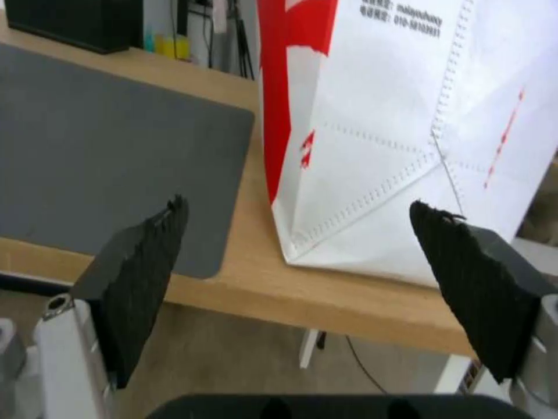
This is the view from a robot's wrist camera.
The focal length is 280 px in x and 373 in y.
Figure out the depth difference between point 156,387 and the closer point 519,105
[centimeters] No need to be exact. Approx. 73 centimeters.
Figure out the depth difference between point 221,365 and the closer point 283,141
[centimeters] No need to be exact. Approx. 81 centimeters.
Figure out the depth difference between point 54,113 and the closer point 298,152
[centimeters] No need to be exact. Approx. 14 centimeters.
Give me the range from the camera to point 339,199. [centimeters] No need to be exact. Approx. 22 centimeters.
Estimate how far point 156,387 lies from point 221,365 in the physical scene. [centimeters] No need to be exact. Approx. 22 centimeters.
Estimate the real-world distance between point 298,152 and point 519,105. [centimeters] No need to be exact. Approx. 16 centimeters.
